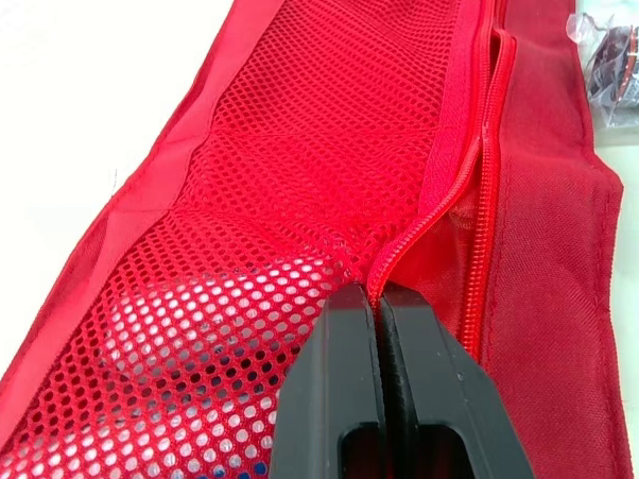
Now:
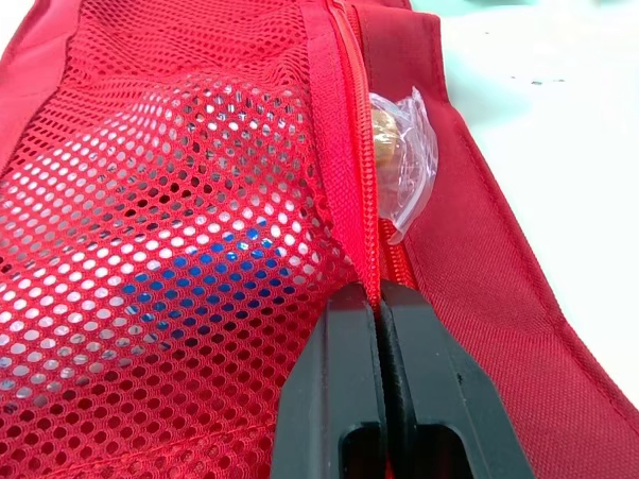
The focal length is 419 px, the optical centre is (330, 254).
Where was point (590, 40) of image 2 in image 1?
out of view
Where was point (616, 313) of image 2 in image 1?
out of view
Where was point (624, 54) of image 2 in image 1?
out of view
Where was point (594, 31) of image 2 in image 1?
out of view
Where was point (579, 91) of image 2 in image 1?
out of view
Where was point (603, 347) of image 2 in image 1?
out of view
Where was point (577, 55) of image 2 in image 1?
out of view
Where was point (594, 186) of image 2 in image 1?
out of view
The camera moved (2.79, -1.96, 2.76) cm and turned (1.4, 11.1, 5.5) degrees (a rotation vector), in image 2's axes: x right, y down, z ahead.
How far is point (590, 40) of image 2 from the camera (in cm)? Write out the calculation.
Match in image 1: out of view, so can't triangulate
Depth by eye ≈ 17.6 cm
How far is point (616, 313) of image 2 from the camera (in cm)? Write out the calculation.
Match in image 1: out of view, so can't triangulate
Depth by eye ≈ 10.5 cm
